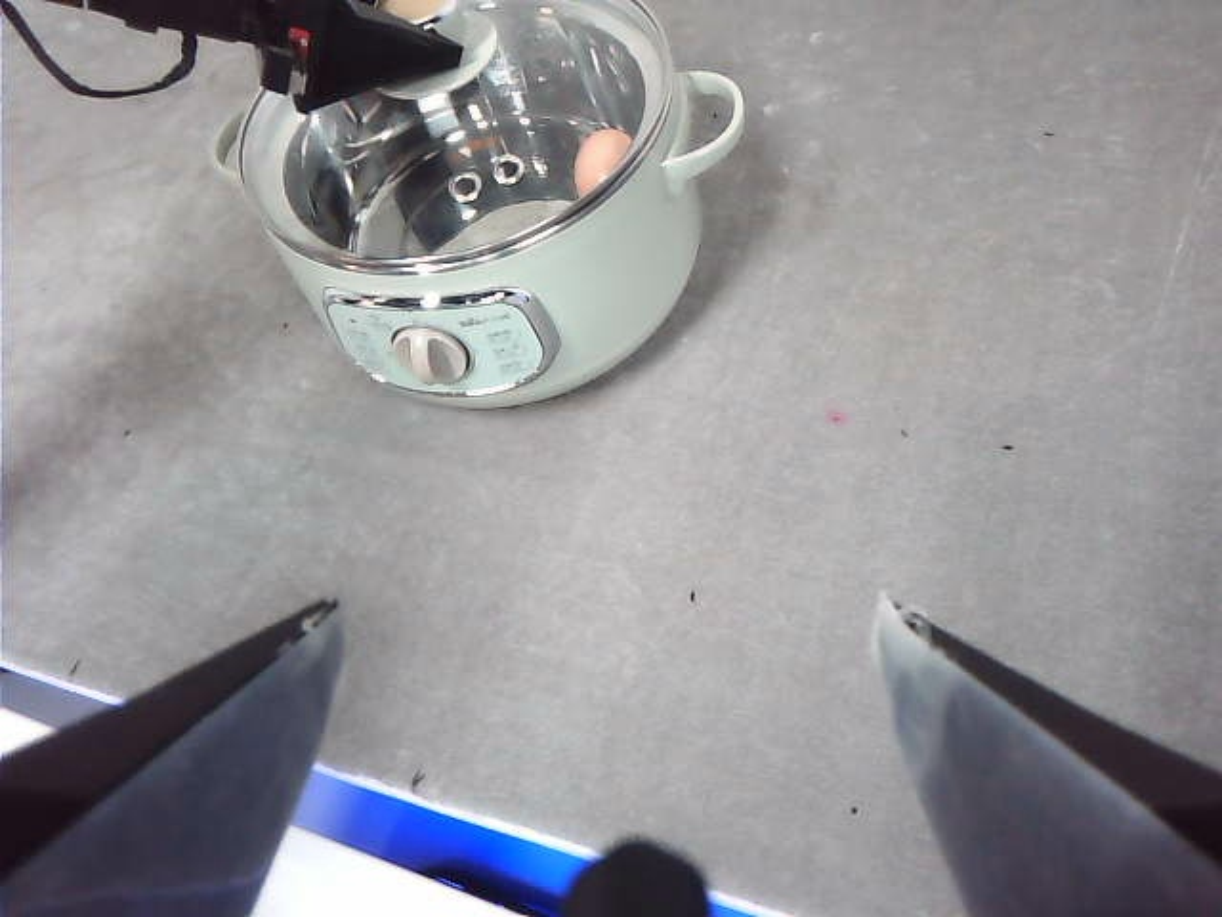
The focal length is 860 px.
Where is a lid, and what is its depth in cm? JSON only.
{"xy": [516, 115], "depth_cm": 53.4}
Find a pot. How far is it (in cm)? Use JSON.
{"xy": [516, 268], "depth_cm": 41.1}
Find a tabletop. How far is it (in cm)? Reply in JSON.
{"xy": [860, 440], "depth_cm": 47.2}
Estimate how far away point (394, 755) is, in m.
0.42
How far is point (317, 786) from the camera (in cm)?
42.5
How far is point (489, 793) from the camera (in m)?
0.41
